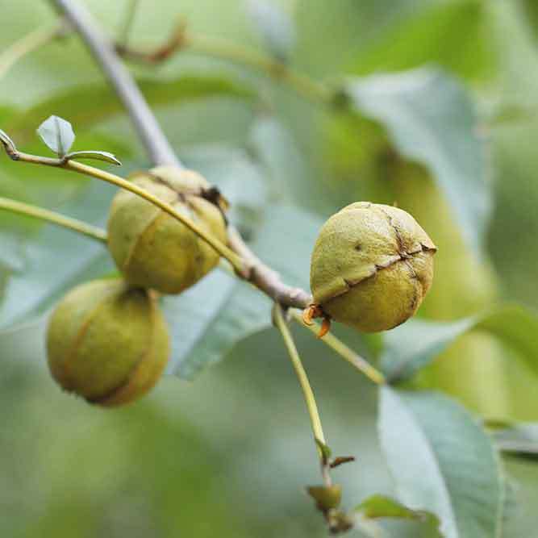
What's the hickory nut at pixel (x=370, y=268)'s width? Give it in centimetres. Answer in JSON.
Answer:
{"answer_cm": 3.3}
